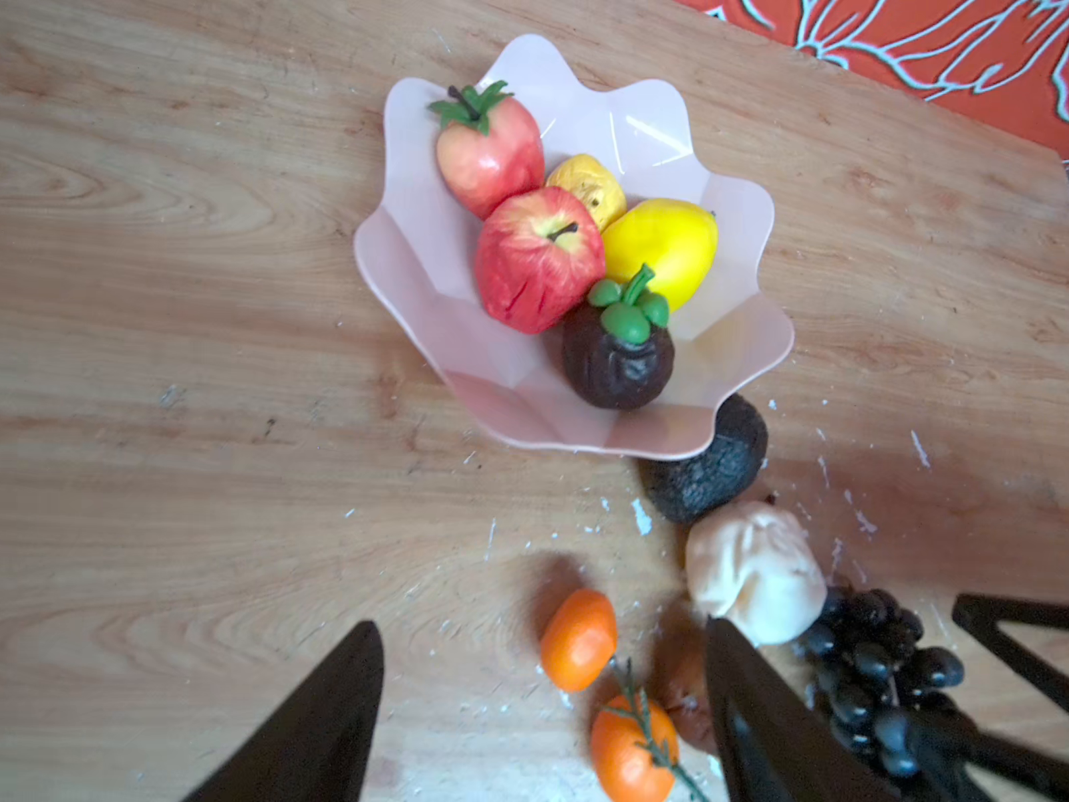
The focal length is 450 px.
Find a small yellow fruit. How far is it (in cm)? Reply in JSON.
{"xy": [581, 176], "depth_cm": 27.0}
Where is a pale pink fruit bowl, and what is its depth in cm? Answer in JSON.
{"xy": [417, 240], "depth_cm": 24.6}
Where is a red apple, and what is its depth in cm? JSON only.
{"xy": [541, 262], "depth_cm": 22.7}
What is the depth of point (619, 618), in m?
0.252
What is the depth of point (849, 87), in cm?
49.4
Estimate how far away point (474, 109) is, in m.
0.236
